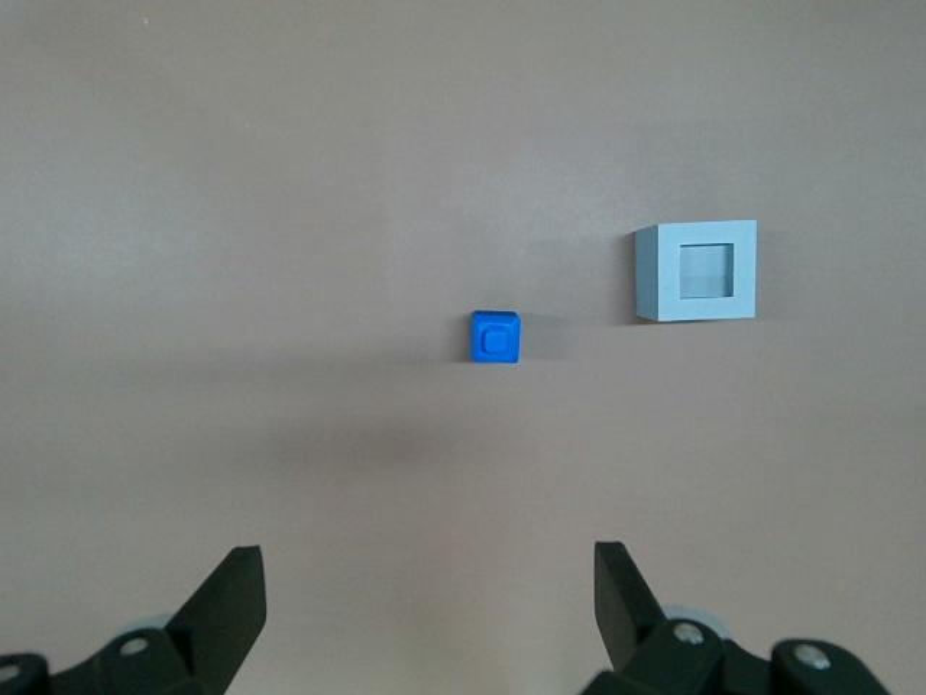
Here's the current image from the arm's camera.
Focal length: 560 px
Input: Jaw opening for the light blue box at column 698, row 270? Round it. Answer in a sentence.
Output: Edge to edge, the light blue box at column 698, row 270 spans 11 centimeters.
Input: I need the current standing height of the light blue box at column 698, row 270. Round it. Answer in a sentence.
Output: The light blue box at column 698, row 270 stands 8 centimeters high.
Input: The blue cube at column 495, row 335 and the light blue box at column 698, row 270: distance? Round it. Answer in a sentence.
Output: The vector from the blue cube at column 495, row 335 to the light blue box at column 698, row 270 has a length of 20 centimeters.
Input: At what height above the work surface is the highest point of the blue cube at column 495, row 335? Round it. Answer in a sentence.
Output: The top of the blue cube at column 495, row 335 is 8 centimeters above the work surface.
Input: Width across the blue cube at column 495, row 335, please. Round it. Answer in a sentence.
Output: The blue cube at column 495, row 335 has a width of 5 centimeters.
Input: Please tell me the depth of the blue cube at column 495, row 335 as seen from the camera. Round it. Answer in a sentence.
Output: The blue cube at column 495, row 335 is at a depth of 53 centimeters.
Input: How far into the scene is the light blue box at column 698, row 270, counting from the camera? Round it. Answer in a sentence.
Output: The scene depth at the light blue box at column 698, row 270 is 53 centimeters.
